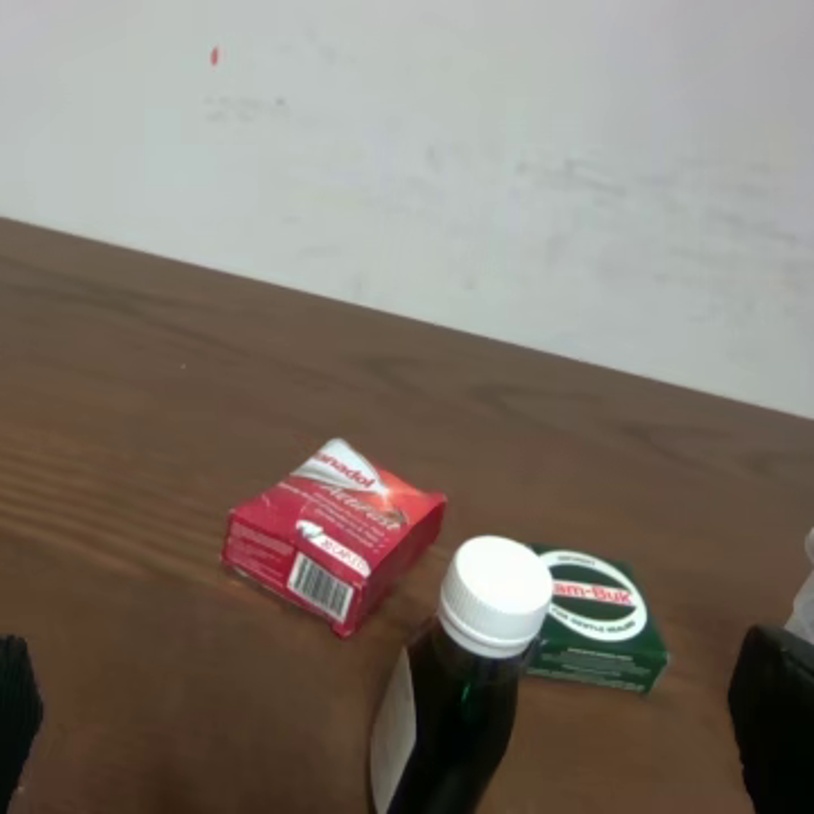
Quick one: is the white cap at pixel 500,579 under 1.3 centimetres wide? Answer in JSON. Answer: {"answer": false}
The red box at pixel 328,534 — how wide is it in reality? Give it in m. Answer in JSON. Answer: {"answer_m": 0.071}
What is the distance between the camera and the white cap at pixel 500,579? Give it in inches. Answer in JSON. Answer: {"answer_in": 8.0}
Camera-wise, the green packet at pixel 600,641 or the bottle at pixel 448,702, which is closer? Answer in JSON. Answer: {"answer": "bottle"}
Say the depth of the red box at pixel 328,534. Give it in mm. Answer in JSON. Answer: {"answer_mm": 318}
